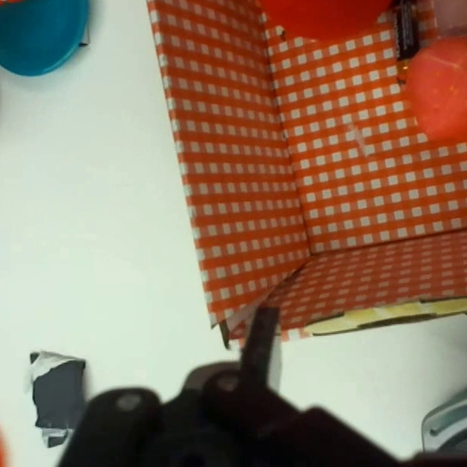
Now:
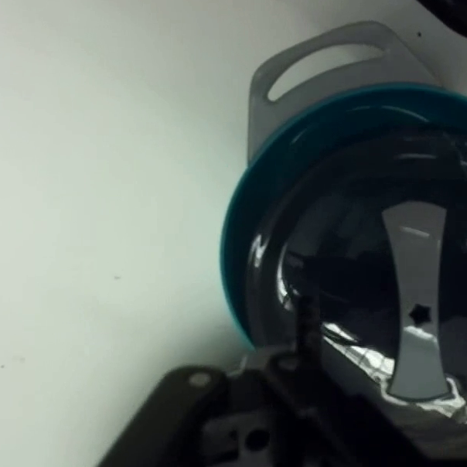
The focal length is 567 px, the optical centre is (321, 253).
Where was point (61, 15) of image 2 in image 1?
[305, 354]
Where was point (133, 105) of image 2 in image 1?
[348, 399]
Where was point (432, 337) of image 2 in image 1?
out of view
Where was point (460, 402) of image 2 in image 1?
out of view
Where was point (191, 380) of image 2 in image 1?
on the gripper
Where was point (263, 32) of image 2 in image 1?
[421, 352]
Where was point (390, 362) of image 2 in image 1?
out of view
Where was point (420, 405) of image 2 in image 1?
out of view
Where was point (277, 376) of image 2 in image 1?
on the gripper
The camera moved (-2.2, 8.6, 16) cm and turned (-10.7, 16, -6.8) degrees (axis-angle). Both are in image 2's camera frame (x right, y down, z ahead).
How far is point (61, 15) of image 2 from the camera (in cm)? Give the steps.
Same point in image 1: (305, 354)
Lens distortion: small
With the camera's turn undone = (305, 354) rotated by (10.7, -16, 6.8) degrees = (136, 237)
Disparity in y = 237 − 15 = 222 px
Pixels from centre = 237 − 253 = -16 px
Depth = (focal length × move down − pixels from centre × move ahead) ÷ disparity = (567 × 8.6 − (-16) × 16) ÷ 222 = (4876.2 − (-256)) ÷ 222 = 5132.2 ÷ 222 = 23.1 cm
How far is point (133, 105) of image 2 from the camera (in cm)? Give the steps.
Same point in image 1: (348, 399)
Lens distortion: small
With the camera's turn undone = (348, 399) rotated by (10.7, -16, 6.8) degrees = (177, 285)
Disparity in y = 285 − 105 = 180 px
Pixels from centre = 285 − 253 = 32 px
Depth = (focal length × move down − pixels from centre × move ahead) ÷ disparity = (567 × 8.6 − 32 × 16) ÷ 180 = (4876.2 − 512) ÷ 180 = 4364.2 ÷ 180 = 24.2 cm
